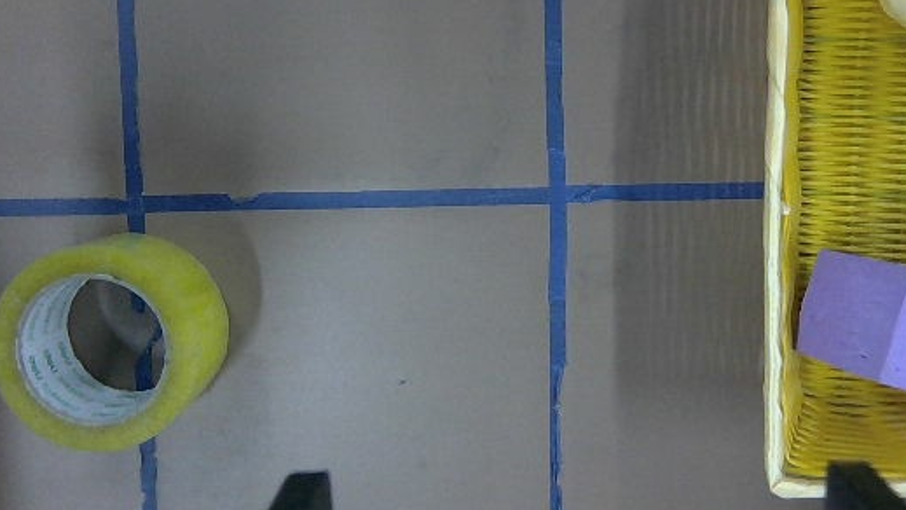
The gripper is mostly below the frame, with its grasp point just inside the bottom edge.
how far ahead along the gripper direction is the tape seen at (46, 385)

Approximately 0.272 m.

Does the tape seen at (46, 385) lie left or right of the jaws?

Left.

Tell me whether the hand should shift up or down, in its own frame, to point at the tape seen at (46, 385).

Down.

